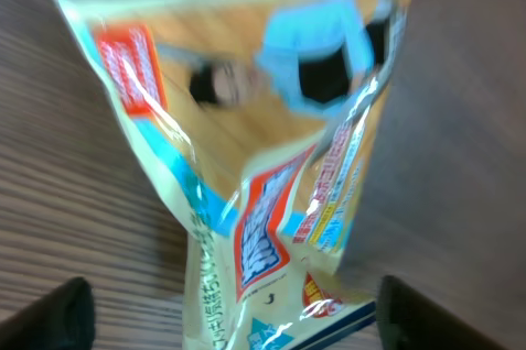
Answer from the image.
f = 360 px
* **TCP advance needed to reach the packet:** 0.047 m
* **fingertip centering move for the packet:** right: 0.002 m and up: 0.054 m
